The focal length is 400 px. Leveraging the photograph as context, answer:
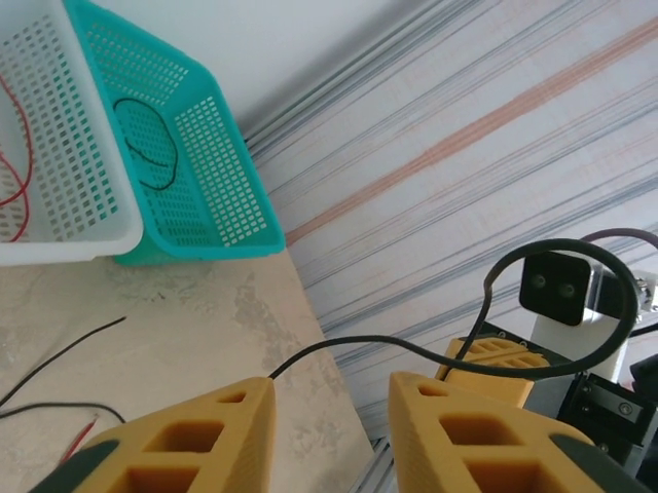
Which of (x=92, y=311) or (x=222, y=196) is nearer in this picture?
(x=92, y=311)

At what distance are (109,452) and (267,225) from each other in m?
0.578

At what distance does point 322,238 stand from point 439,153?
0.306 m

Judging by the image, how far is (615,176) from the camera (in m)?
0.673

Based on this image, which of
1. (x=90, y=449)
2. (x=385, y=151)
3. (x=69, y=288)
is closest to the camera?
(x=90, y=449)

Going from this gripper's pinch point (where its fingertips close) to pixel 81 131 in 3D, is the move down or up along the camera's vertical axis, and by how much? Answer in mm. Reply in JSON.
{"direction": "up", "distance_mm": 151}

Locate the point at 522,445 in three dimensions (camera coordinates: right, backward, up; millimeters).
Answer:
(30, -60, -31)

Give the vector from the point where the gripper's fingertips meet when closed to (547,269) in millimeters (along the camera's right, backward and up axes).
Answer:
(132, -143, 19)

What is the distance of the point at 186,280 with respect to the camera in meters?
0.562

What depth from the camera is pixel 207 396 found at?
80mm

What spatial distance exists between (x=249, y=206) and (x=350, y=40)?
47.3cm

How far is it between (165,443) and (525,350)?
211 millimetres

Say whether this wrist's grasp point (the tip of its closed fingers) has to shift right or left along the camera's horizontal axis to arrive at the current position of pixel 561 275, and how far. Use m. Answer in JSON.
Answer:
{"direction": "right", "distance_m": 0.137}

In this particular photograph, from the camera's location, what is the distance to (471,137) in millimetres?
768

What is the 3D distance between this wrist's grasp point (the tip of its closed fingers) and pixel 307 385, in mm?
632

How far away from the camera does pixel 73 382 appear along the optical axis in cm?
37.6

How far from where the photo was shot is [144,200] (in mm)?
408

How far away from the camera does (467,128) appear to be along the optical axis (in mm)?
772

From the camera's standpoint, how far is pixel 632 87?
663 millimetres

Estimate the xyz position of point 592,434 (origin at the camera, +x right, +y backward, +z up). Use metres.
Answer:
(0.140, -0.207, -0.100)

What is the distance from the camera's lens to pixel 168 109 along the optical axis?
0.684 meters

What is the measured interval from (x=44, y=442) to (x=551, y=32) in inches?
36.39

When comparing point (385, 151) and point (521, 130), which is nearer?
point (521, 130)

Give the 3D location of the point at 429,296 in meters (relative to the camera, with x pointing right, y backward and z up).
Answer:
(0.209, -0.801, -0.105)

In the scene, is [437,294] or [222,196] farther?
[437,294]

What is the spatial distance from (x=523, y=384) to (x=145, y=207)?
1.202ft

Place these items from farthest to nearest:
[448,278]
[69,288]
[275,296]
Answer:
[448,278] → [275,296] → [69,288]
